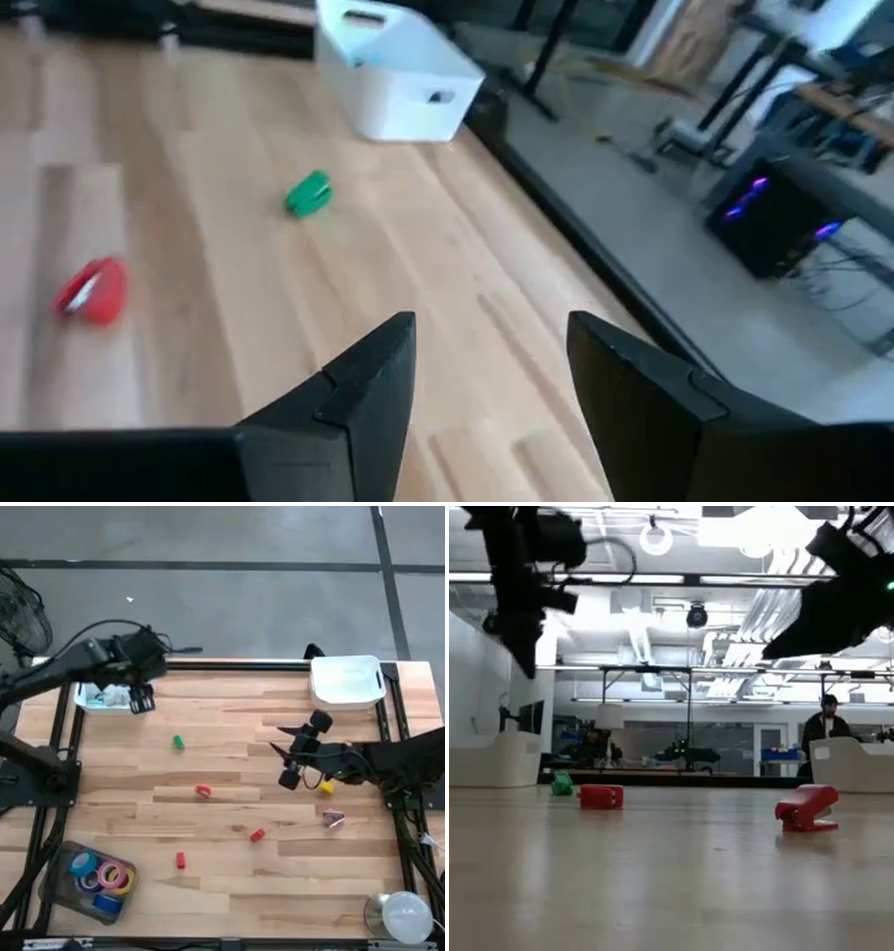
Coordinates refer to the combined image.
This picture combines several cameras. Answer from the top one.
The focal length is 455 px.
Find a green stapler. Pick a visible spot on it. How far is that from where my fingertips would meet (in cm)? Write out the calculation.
Where the fingertips would meet: pixel (500, 327), depth: about 10.9 cm
Green stapler: pixel (309, 194), depth: about 35.4 cm
Ahead = object depth - fingertip depth = 35.4 - 10.9 = 24.5 cm
Right of the fingertips: about -12.6 cm
Down from the fingertips: about -6.2 cm
Distance = sqrt(ahead^2 + right^2 + down^2) = sqrt(24.5^2 + (-12.6)^2 + (-6.2)^2) = 28.2 cm
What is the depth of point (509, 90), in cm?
313.2
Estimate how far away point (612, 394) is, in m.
0.08
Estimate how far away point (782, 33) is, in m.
2.67
